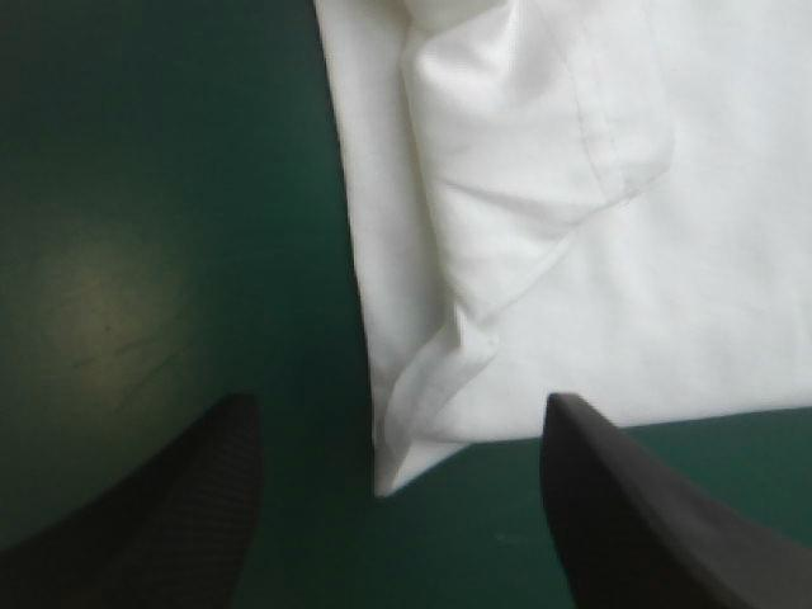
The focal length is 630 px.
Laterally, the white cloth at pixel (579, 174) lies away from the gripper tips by 4.0 cm to the right.
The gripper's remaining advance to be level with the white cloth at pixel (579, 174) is 4.4 cm.
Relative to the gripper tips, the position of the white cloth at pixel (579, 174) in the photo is higher.
